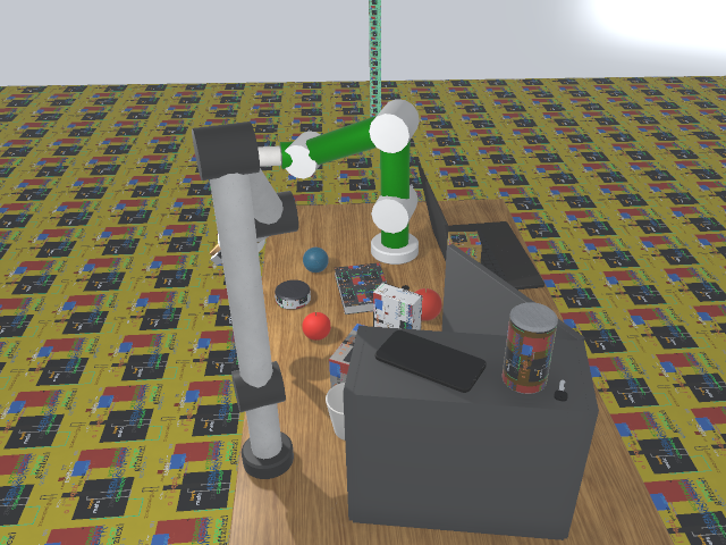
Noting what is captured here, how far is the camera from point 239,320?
104.3 centimetres

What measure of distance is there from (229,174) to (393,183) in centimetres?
82.9

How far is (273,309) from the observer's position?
164.1 cm

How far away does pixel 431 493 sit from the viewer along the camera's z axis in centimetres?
106.8

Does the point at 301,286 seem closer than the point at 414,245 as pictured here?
Yes

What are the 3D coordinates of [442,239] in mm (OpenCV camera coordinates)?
(203, -85, 1696)

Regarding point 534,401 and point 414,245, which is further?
point 414,245

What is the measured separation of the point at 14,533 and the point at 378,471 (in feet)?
5.348

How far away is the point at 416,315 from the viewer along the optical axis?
1396 mm

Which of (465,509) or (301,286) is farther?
(301,286)

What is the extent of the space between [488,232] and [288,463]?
96.3 centimetres

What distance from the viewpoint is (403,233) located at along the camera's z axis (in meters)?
1.780

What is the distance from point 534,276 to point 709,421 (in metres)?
1.256

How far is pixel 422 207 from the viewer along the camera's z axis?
2.068 meters

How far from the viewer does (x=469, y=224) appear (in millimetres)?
1952

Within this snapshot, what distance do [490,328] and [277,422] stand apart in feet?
1.409

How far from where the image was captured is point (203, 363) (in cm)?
279.6

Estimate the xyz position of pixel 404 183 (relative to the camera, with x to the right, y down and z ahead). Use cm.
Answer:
(10.5, -22.6, 170.2)

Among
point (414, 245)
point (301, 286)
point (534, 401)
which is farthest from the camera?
point (414, 245)

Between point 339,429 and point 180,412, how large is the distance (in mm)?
1463

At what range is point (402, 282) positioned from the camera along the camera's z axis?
68.06 inches

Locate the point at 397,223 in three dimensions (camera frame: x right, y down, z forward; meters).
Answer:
(0.089, -0.128, 1.733)

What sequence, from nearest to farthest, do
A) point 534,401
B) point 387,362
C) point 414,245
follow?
point 534,401 < point 387,362 < point 414,245
